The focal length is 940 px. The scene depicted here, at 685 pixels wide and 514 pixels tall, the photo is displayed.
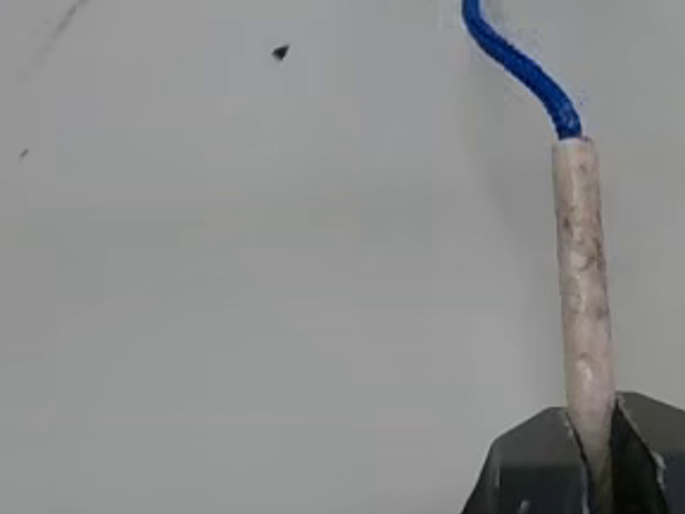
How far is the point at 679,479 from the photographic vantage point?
70 mm

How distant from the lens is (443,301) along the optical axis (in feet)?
0.42

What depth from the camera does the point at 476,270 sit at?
12.9 centimetres

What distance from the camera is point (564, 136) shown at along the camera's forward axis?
0.11 m

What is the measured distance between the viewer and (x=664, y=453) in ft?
0.24

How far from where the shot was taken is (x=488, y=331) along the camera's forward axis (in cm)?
12.5
